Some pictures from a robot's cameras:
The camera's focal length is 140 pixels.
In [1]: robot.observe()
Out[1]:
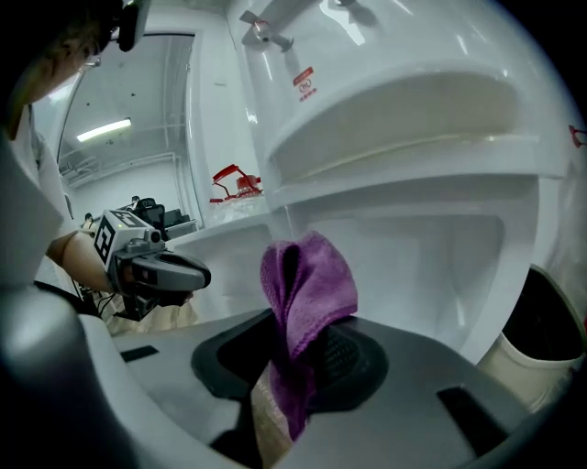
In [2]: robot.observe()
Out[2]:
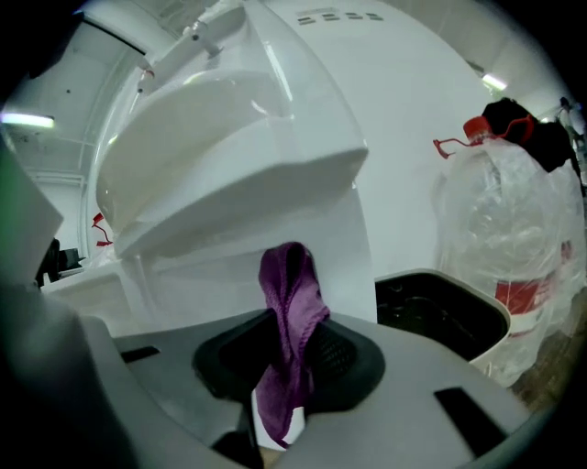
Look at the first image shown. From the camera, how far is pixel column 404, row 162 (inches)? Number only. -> 2.5
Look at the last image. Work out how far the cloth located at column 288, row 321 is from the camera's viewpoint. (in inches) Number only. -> 3.5
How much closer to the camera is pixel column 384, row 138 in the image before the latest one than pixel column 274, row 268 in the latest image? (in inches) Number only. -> 1.7
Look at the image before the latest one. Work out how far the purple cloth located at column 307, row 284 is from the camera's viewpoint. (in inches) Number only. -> 3.5
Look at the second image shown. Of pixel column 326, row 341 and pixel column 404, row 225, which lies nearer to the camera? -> pixel column 326, row 341
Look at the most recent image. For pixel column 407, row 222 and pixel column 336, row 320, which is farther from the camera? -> pixel column 407, row 222
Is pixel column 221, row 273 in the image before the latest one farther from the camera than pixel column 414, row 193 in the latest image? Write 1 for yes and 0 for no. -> 1
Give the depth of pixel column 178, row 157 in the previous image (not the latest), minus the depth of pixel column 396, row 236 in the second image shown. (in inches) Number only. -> 99.3
